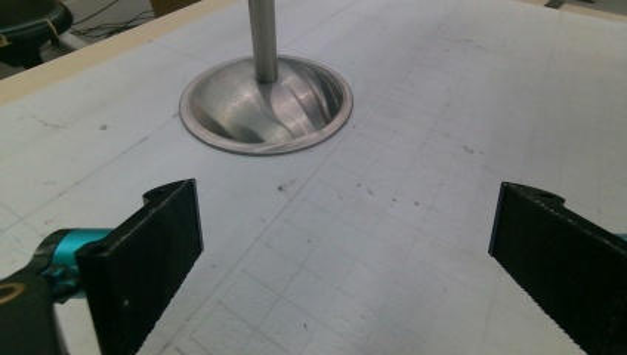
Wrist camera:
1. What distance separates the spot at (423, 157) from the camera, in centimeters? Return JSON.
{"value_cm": 24.5}
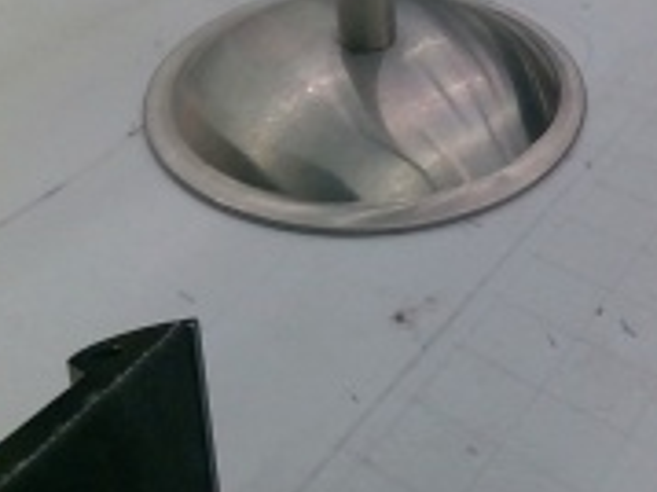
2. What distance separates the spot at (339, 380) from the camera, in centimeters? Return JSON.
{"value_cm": 19.8}
